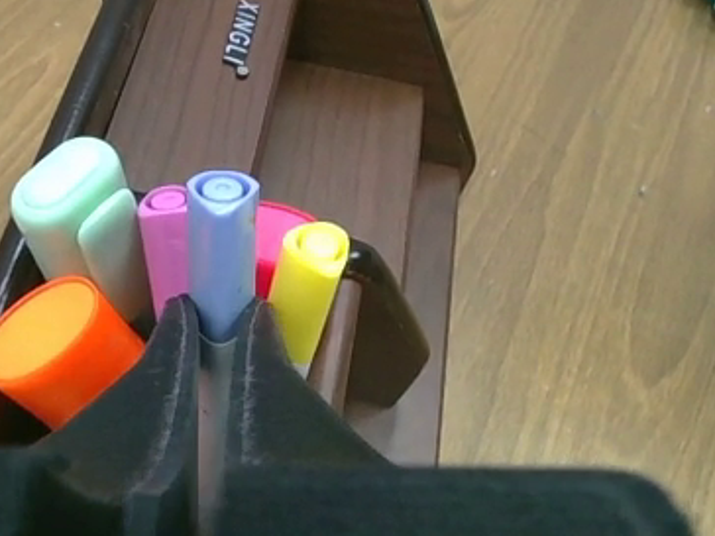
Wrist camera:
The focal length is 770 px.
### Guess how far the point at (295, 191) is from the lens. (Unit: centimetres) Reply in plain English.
Close to 23.8 centimetres.

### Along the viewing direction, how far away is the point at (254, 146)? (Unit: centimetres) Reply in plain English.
19.4 centimetres or so.

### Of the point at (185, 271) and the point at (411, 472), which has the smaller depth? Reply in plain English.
the point at (411, 472)

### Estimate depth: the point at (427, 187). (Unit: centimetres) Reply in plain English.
29.9 centimetres or so.

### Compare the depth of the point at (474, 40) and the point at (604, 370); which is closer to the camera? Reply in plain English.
Pretty sure it's the point at (604, 370).

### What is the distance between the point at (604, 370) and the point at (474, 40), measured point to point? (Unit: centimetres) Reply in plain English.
My estimate is 18.1 centimetres.

